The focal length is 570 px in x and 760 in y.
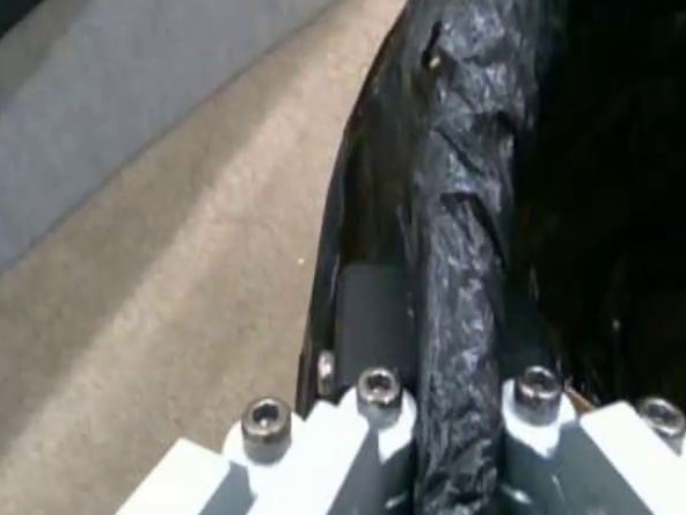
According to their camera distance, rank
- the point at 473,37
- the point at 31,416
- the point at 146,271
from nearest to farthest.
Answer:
the point at 473,37 < the point at 31,416 < the point at 146,271

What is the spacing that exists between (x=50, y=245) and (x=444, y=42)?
503mm

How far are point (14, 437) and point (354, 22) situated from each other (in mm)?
458

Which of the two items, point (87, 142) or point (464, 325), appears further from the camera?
point (87, 142)

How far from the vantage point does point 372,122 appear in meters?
0.133

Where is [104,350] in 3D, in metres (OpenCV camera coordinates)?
(-0.199, 0.059, 0.484)

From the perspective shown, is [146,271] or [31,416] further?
[146,271]

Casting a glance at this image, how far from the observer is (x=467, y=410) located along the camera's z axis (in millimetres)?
90

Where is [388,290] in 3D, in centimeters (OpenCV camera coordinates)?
(0.9, 0.5, 10.8)

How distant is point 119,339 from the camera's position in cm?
48.9

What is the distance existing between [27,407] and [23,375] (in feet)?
0.075

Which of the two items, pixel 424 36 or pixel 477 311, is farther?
pixel 424 36

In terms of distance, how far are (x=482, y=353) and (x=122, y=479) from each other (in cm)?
41.3

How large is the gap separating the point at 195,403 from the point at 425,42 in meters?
0.396

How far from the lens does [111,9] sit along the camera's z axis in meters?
0.456

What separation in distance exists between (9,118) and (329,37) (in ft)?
1.092

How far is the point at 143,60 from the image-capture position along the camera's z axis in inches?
19.92

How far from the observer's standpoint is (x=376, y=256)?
0.123 meters

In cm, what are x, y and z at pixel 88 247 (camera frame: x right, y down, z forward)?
(-23.1, -0.7, 52.5)

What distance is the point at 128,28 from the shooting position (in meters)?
0.476

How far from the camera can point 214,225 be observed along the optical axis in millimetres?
537

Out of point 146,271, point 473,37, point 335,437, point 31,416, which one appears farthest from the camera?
point 146,271

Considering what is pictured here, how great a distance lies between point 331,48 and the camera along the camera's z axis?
0.637 m
